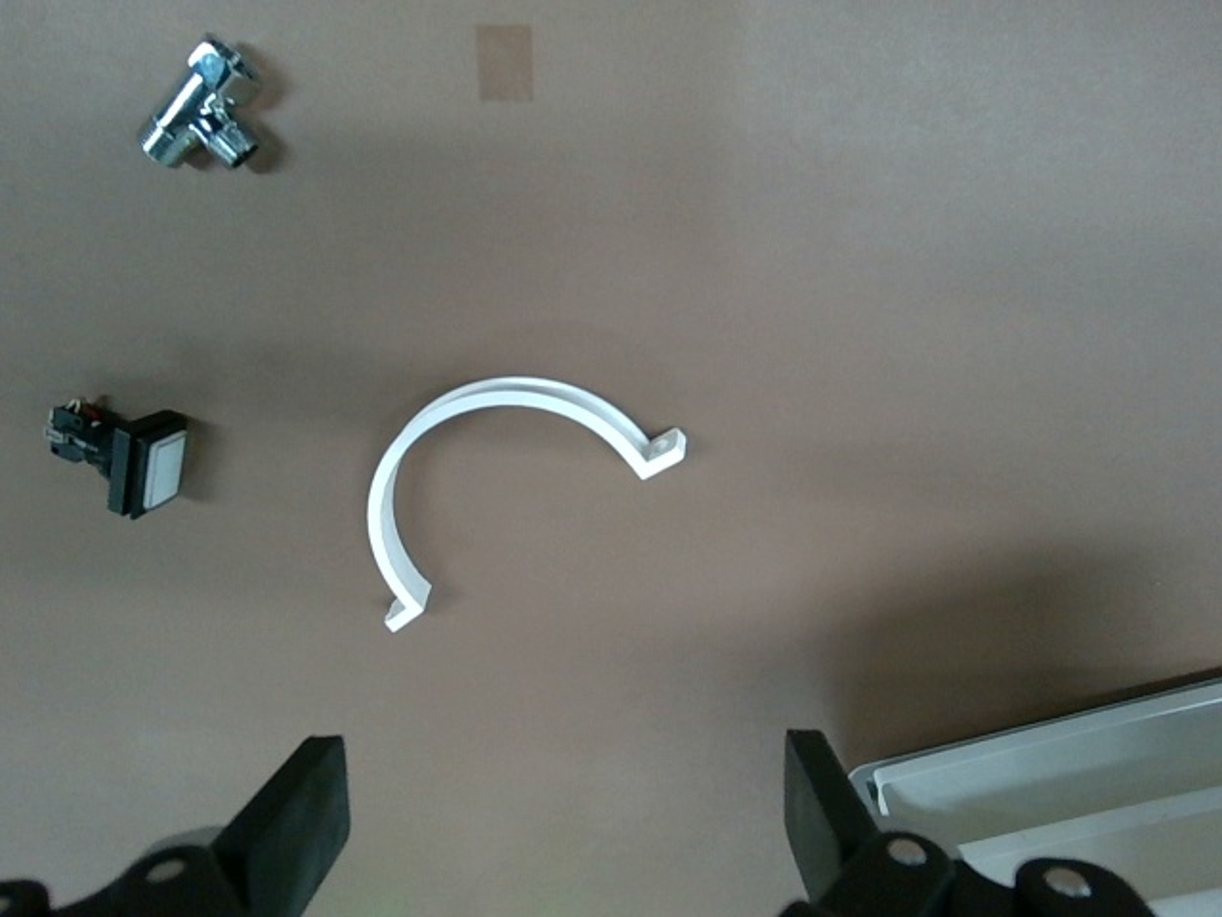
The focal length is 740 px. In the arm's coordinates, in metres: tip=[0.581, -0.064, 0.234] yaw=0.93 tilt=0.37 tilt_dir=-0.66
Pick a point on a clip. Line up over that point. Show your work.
Clip: pixel (499, 392)
Going straight down, the gripper lands at: (598, 381)
Error right in the image ~ -0.049 m
Error up in the image ~ 0.000 m
Image right, in the arm's axes = (cos(yaw), sin(yaw)) = (cos(0.93), sin(0.93)) = (0.598, 0.802)
Image up, in the arm's axes = (-sin(yaw), cos(yaw)) = (-0.802, 0.598)
Move = error right * image right + error up * image up = -0.049 * (0.598, 0.802) + 0.000 * (-0.802, 0.598) = (-0.029, -0.039) m
Goal = tip + move = (0.581, -0.064) + (-0.029, -0.039) = (0.552, -0.103) m
Distance to move = sqrt((-0.029)**2 + (-0.039)**2) = 0.049 m
Lined up before moving (within 0.02 m)? 0.049 >= 0.02, so no
